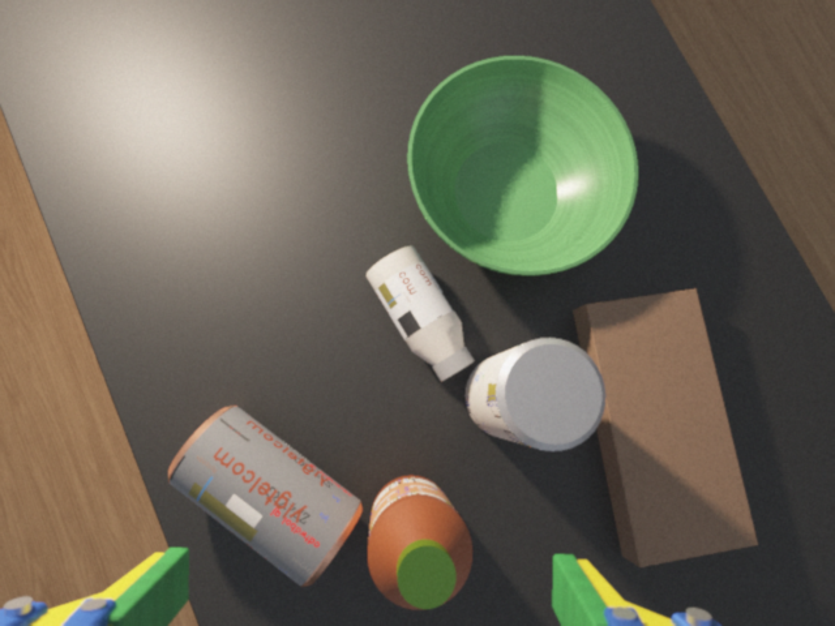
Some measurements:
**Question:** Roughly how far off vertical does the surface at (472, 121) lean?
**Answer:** 44 deg

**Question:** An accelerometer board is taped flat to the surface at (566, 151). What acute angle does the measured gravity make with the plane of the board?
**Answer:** 45 deg

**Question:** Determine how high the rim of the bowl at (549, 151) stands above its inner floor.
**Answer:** 0.057 m

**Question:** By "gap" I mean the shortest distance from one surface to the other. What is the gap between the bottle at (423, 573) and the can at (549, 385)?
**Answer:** 0.056 m

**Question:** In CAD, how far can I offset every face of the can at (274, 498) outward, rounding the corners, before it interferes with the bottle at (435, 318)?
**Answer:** 0.105 m

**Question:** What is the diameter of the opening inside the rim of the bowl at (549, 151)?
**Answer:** 0.172 m

